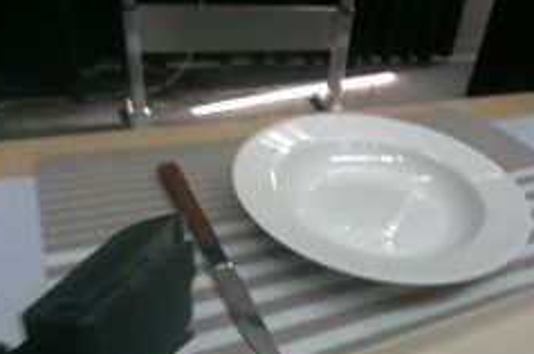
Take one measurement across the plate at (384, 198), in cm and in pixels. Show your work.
Real span ≈ 20.4 cm
Edges: (235, 170), (527, 228)
Apparent span = √((527 − 235)² + (228 − 170)²) = 298 px
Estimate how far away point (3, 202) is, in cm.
32.9
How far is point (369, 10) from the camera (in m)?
2.401
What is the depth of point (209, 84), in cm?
202.4
